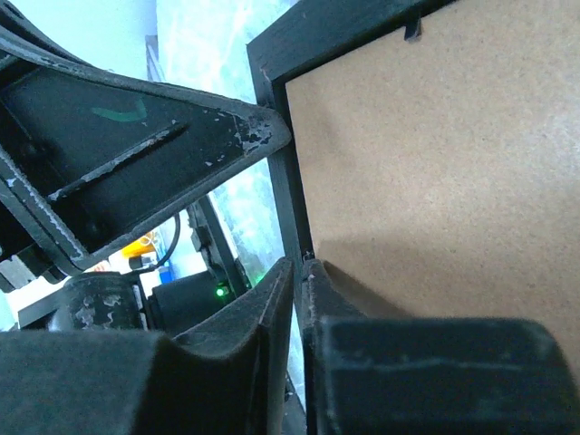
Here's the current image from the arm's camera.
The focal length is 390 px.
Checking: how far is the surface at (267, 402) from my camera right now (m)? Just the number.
0.071
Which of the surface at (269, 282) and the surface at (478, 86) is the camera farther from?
surface at (269, 282)
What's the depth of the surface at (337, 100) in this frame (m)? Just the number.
0.118
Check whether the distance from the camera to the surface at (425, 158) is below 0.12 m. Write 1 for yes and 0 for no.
1
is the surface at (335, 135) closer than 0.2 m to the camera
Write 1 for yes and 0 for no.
1
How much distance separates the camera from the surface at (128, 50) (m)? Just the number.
0.447
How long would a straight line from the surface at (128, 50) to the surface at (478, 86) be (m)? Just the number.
0.460
